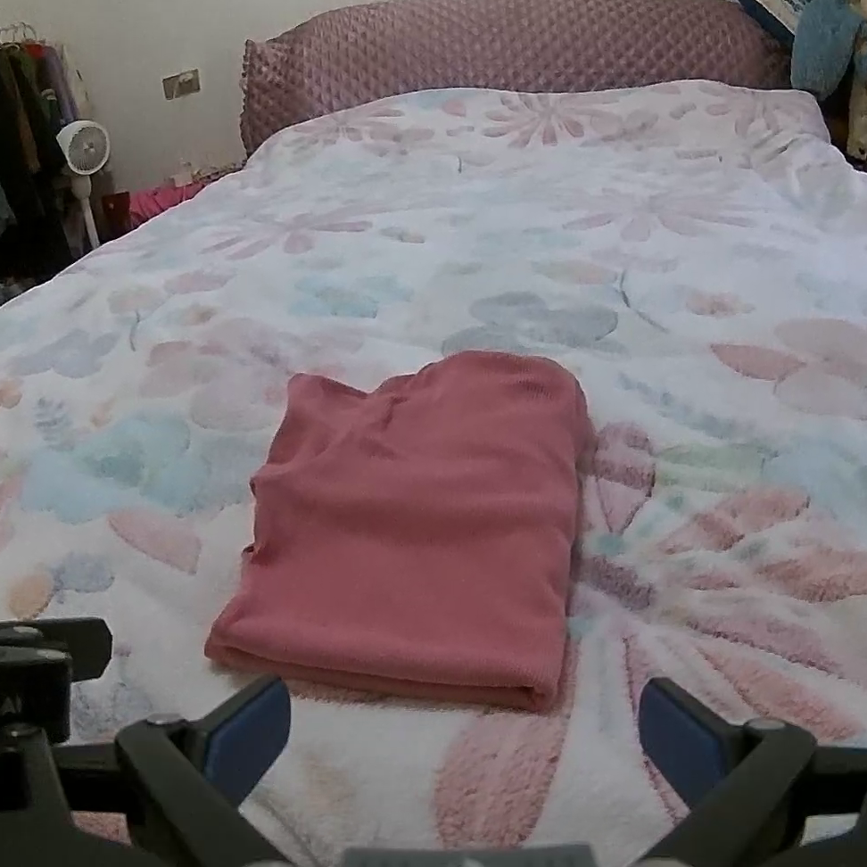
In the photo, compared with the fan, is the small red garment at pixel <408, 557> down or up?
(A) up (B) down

B

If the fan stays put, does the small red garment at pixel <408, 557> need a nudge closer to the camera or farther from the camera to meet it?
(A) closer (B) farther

B

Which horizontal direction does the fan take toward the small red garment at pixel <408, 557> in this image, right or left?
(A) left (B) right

B

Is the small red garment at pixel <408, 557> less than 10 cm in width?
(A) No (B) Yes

A

